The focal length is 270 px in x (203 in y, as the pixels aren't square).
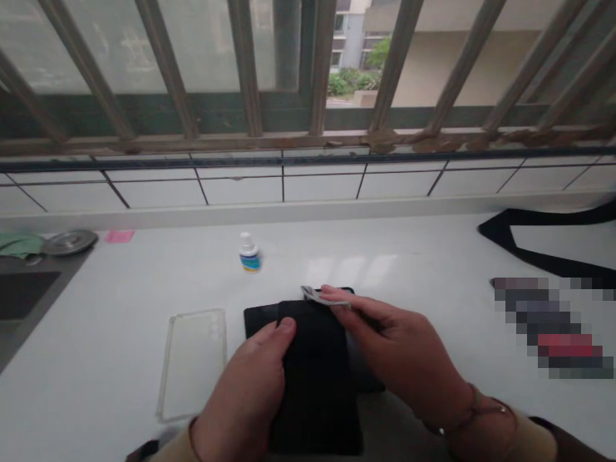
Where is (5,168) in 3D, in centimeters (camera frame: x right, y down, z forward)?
(-48.4, -13.3, 38.9)

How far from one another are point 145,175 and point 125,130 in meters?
0.09

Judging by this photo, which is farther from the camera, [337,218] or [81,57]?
[337,218]

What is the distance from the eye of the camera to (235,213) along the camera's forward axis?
51.9cm

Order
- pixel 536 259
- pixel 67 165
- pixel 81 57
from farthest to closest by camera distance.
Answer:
pixel 536 259 → pixel 67 165 → pixel 81 57

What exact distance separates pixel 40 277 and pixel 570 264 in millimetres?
873

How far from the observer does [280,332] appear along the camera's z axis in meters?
0.27

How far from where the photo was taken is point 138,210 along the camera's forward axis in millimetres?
487

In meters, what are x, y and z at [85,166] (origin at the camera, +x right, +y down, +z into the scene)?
(-0.359, -0.139, 0.402)

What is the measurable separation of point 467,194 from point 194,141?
0.55 meters

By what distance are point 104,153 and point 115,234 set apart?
0.20 meters

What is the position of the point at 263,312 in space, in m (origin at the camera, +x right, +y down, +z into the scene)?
(-0.065, 0.155, 0.379)

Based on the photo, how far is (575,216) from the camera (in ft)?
2.06

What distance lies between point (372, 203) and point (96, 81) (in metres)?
0.51

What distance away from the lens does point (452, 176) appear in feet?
1.83

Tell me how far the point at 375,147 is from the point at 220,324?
438 millimetres

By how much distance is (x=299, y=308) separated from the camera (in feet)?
1.04

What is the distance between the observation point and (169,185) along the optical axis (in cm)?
46.4

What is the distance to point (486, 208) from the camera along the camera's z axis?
598 millimetres

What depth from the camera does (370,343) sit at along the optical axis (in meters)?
0.26

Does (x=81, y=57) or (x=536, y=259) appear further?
(x=536, y=259)

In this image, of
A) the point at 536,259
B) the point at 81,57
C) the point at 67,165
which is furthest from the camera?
the point at 536,259
